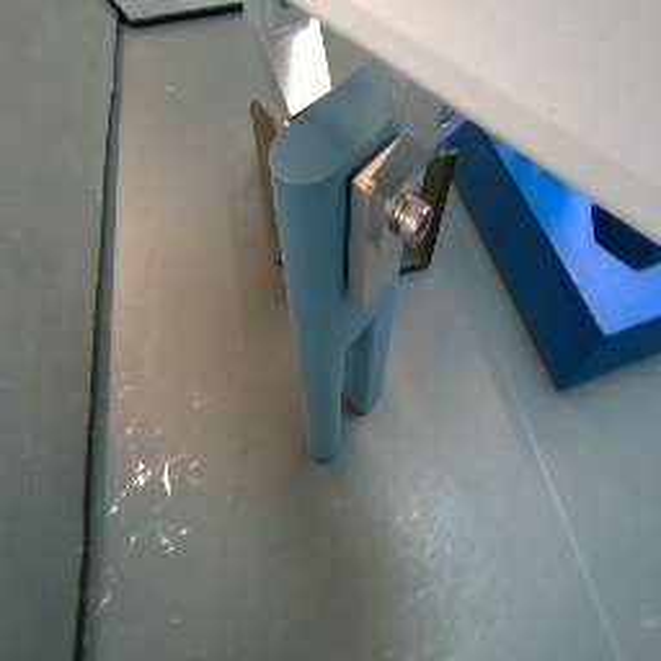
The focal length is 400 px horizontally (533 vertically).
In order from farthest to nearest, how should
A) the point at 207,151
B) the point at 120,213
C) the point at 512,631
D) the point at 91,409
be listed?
1. the point at 207,151
2. the point at 120,213
3. the point at 91,409
4. the point at 512,631

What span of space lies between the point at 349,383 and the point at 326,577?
0.077 metres

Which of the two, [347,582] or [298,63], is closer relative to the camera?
[298,63]

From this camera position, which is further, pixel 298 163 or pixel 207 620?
pixel 207 620

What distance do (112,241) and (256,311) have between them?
4.78 inches

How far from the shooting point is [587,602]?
0.652 ft

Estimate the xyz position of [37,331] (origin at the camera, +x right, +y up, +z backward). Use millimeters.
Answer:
(-163, -1, -227)

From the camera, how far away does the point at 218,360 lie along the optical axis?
0.839ft

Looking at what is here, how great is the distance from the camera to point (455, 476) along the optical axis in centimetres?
22.5

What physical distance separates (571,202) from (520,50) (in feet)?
0.705

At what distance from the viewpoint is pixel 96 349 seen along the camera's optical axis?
259mm

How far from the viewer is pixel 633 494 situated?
220 mm

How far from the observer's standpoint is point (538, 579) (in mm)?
203

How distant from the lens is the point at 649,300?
0.211m

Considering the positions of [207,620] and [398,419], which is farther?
[398,419]

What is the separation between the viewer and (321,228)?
0.124 m

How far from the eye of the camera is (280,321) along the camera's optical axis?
26.7 cm

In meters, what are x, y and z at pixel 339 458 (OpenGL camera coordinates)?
(0.009, -0.055, -0.230)

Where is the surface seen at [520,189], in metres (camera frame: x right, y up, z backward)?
(0.121, 0.065, -0.245)

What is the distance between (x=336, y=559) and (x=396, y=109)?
166 mm

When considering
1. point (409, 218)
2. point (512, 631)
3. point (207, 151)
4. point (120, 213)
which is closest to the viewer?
point (409, 218)

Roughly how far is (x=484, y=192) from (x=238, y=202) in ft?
0.593

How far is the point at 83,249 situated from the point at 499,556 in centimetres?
29.2
